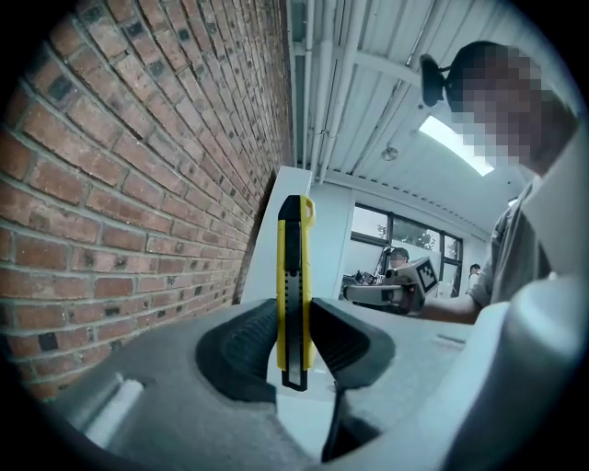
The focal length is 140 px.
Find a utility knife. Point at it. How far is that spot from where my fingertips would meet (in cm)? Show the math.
Where the fingertips would meet: pixel (303, 297), depth ≈ 11.0 cm
Utility knife: pixel (295, 287), depth ≈ 10.4 cm
Ahead = object depth - fingertip depth = 10.4 - 11.0 = -0.6 cm
Right of the fingertips ≈ -0.6 cm
Down from the fingertips ≈ -1.1 cm
Distance = √(ahead² + right² + down²) = √((-0.6)² + (-0.6)² + (-1.1)²) = 1.4 cm
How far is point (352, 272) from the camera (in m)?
2.35
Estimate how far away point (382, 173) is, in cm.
201.6
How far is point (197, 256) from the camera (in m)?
0.47
